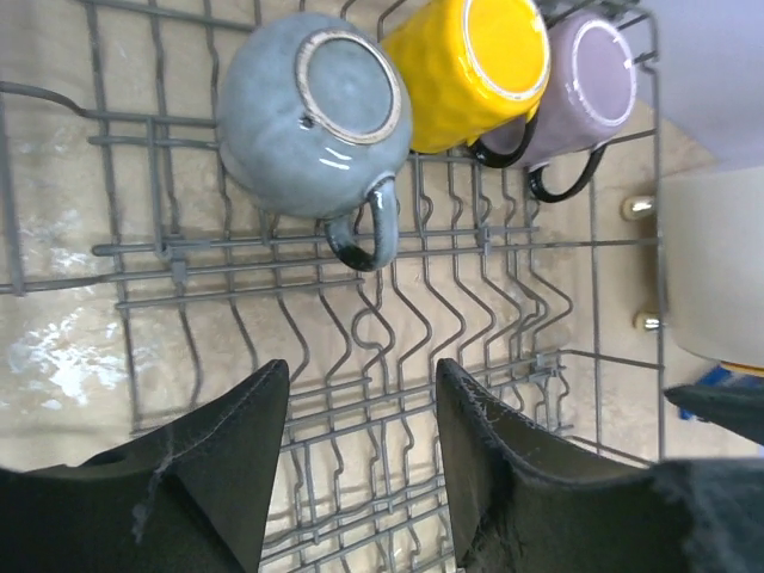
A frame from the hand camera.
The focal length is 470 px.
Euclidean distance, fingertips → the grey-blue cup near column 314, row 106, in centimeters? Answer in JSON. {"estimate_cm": 12.1}
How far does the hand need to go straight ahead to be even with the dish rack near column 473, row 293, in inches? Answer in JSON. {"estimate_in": 6.9}
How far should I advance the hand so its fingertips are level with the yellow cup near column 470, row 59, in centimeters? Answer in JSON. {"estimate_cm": 18.2}
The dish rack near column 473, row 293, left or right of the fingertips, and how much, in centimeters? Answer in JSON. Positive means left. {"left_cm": -8.0}
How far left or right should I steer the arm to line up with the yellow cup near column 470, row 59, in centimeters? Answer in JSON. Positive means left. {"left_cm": -5.5}
